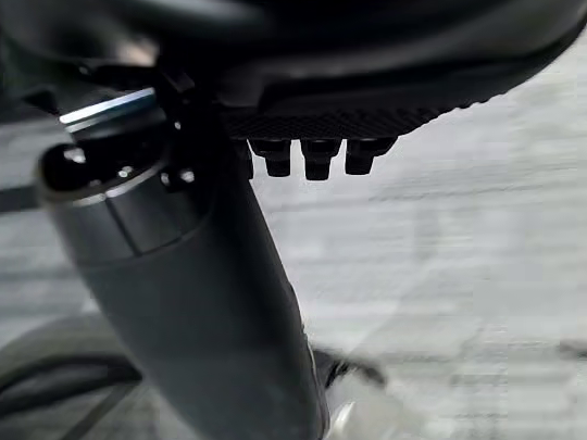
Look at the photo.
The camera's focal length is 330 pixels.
> Say the depth of the point at <439, 118>.
Along the camera's viewing axis, the point at <439, 118> is 25.1 in out.
> Guess how far the point at <263, 110> is from the lens.
The point at <263, 110> has a depth from the camera of 2.4 in.
> distance camera the point at <279, 121>
Measured from the camera, the point at <279, 121> is 2.7 in away.
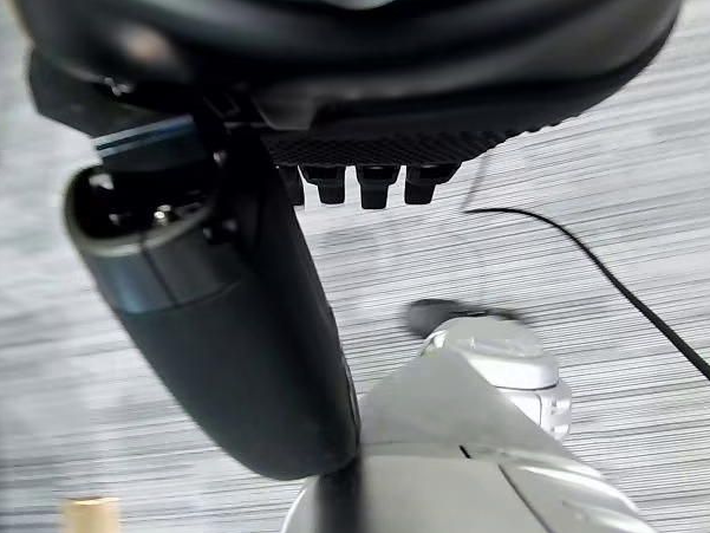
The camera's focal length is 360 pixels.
> Say the depth of the point at <139, 80>.
Along the camera's viewing axis, the point at <139, 80> is 2.0 in out.
> Guess how far the point at <457, 450> is from the lens.
The point at <457, 450> has a depth from the camera of 4.0 in.
> distance camera the point at <388, 251>
Measured from the camera, the point at <388, 251> is 25.6 in away.
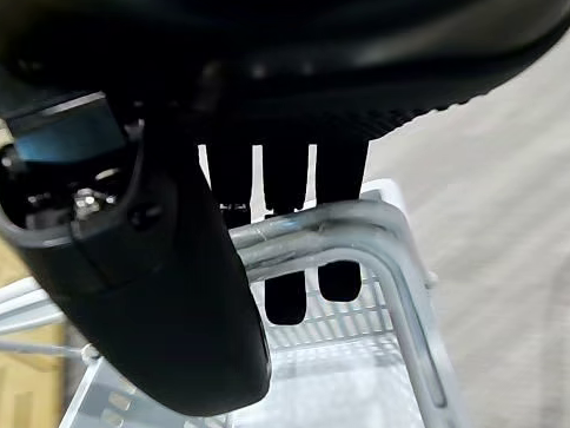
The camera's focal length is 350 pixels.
> Say the depth of the point at <172, 381>.
Along the camera's viewing axis, the point at <172, 381> is 2.7 in out.
> Guess how far the point at <120, 314> is from the lens.
The point at <120, 314> has a depth from the camera of 2.2 in.
> distance camera the point at <259, 383>
Measured from the camera, the point at <259, 383> is 3.2 in away.
